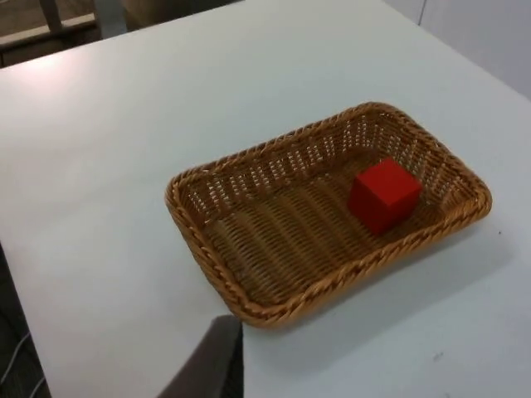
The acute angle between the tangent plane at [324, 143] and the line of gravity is 15 deg.
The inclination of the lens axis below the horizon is 48 deg.
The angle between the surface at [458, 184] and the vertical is 19 deg.
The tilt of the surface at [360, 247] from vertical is 88 deg.
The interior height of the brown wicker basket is 2.1 inches.
